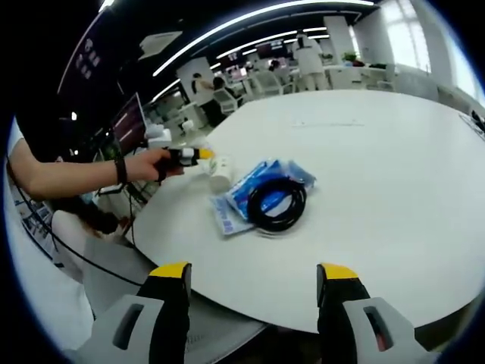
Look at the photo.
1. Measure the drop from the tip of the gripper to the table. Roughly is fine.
12 cm
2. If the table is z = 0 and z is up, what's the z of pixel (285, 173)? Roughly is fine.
3 cm
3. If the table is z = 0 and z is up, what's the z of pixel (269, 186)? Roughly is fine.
3 cm
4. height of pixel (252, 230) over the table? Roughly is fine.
0 cm
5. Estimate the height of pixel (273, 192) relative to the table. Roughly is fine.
2 cm
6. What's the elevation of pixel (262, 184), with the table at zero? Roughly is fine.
3 cm
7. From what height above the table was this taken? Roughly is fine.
24 cm
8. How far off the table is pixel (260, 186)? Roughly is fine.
3 cm
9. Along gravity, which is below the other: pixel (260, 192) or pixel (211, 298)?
Pixel (211, 298)
